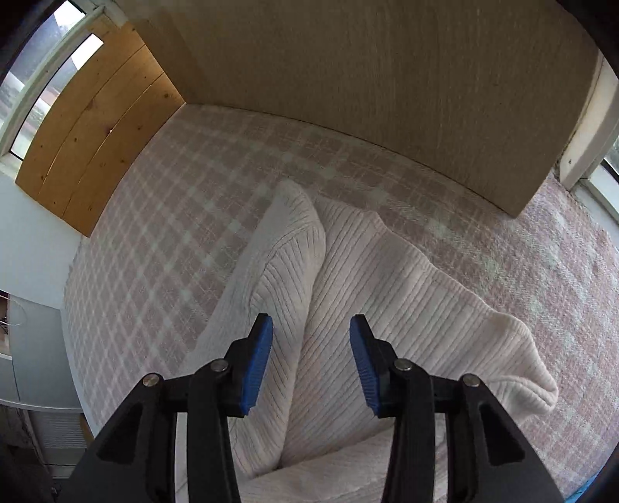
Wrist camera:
the depth at pixel (498,146) (metres)? Reply in plain English.
Answer:
Pixel (498,146) sits about 0.106 m away.
Give an estimate of the distance between pixel (496,363) and pixel (291,366). Answer in metres. Reply in plain English.
Answer:
I get 0.131 m.
Compute the depth of pixel (112,280) in camera coordinates. Answer in metres. Reply in plain English.
Answer:
Somewhere near 0.253 m.
Which one is less deep in the scene, pixel (496,363) or pixel (245,434)? Reply in plain English.
Answer:
I'd say pixel (496,363).
Looking at this photo, would you say pixel (467,309) is nearer to the camera than pixel (291,366)? Answer yes or no.
Answer:
Yes
Find the distance between pixel (498,146) and pixel (467,309). Answer in metres. Reply in plain English.
Answer:
The distance is about 0.109 m.
Pixel (426,354) is how far from the camera (metres)? Reply in plain English.
Answer:
Depth: 0.119 m.
